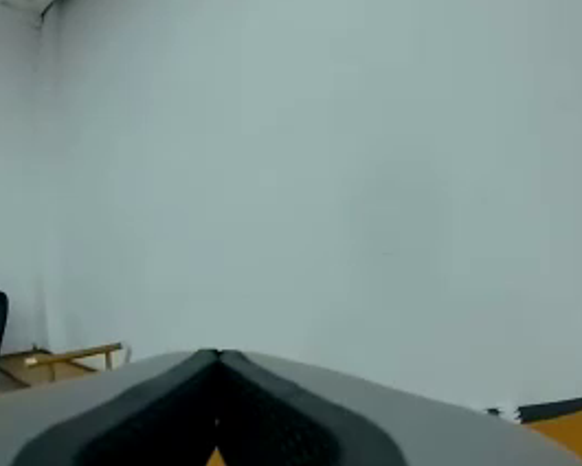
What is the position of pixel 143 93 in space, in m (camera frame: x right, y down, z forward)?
(-0.550, -0.532, 1.105)

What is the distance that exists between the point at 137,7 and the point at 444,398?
1.730 meters

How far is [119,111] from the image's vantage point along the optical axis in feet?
3.819

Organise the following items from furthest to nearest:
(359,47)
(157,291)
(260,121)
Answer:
(157,291) → (260,121) → (359,47)

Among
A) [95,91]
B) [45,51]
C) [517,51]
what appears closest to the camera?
[517,51]

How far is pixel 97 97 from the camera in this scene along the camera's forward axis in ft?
4.053

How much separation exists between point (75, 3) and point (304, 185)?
1.794 metres

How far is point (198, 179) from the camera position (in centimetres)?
99.5

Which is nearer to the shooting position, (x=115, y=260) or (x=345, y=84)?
(x=345, y=84)

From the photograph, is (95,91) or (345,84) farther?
(95,91)

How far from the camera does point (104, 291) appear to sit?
1.200m

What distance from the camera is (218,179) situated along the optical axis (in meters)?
0.964

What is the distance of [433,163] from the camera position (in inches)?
28.44

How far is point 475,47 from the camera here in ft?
2.178

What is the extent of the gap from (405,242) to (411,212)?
0.229 feet

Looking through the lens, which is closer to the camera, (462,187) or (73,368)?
(462,187)

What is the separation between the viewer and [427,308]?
2.406 ft

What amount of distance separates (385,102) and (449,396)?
0.686 m

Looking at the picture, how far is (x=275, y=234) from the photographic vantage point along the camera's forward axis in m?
0.888

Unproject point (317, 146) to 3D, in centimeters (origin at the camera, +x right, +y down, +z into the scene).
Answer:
(7.1, -22.0, 83.5)

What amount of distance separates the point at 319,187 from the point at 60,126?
55.20 inches

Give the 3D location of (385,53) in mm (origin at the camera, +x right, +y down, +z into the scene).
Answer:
(246, -431, 752)

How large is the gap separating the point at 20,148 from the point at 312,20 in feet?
5.183
